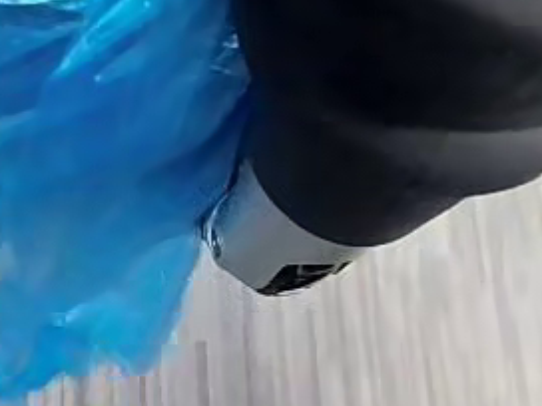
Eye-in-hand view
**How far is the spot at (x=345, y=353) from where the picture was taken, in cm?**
108.2 cm

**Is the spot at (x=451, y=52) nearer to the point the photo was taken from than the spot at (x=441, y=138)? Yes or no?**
yes

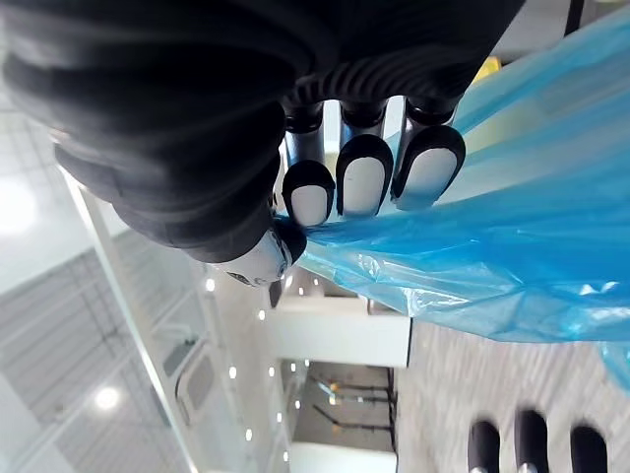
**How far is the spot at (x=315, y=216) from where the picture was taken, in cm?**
10.8 cm

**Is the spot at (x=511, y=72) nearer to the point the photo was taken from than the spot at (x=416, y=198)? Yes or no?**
no

